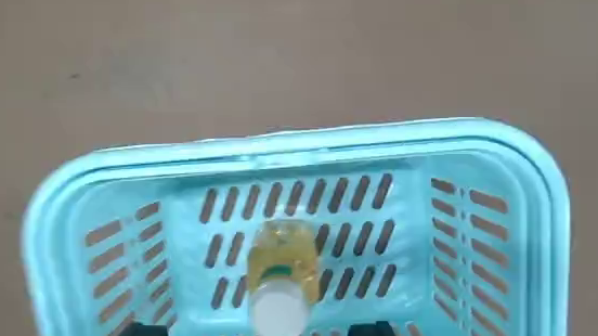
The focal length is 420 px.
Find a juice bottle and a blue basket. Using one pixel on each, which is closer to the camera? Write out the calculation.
Juice bottle: pixel (282, 281), depth ≈ 28.8 cm
Blue basket: pixel (296, 147), depth ≈ 23.9 cm
Compare the depths: 23.9 < 28.8
Closer: blue basket
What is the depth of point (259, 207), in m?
0.42
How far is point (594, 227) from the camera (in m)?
0.42
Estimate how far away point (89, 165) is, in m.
0.24
